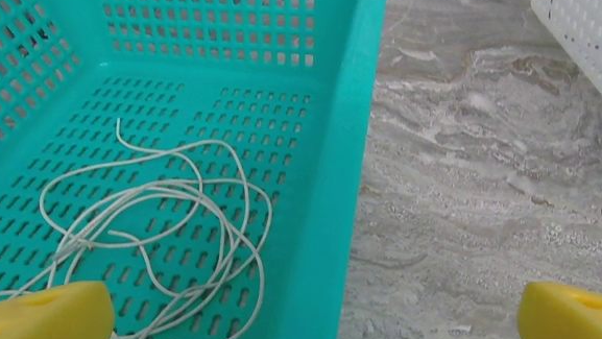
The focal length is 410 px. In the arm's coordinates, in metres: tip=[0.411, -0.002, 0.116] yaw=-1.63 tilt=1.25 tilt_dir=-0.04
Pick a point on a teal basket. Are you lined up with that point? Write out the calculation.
Teal basket: pixel (351, 110)
Where the gripper would land, going straight down: (315, 326)
Gap right in the image: about 0.014 m
Gap up in the image: about 0.075 m
Image right, in the arm's axes = (cos(yaw), sin(yaw)) = (cos(-1.63), sin(-1.63)) = (-0.059, -0.998)
Image up, in the arm's axes = (-sin(yaw), cos(yaw)) = (0.998, -0.059)
Move = gap right * image right + gap up * image up = 0.014 * (-0.059, -0.998) + 0.075 * (0.998, -0.059) = (0.074, -0.018) m
Goal = tip + move = (0.411, -0.002) + (0.074, -0.018) = (0.485, -0.020) m
Length of the move = sqrt(0.074^2 + (-0.018)^2) = 0.076 m
Lined up (within 0.02 m)? 0.076 >= 0.02, so no
